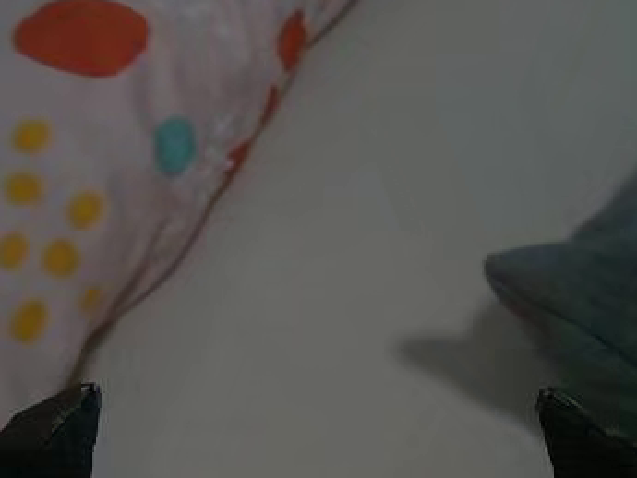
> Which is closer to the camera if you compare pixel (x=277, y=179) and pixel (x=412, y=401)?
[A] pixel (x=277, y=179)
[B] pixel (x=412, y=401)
B
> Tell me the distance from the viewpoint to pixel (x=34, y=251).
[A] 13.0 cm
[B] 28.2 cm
B
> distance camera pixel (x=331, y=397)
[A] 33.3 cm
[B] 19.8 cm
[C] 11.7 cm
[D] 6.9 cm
A
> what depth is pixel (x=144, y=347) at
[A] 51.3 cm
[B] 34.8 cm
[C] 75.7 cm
B
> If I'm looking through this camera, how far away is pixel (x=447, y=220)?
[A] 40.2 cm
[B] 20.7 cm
A
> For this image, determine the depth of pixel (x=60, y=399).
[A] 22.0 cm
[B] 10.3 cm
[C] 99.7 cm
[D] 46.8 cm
B
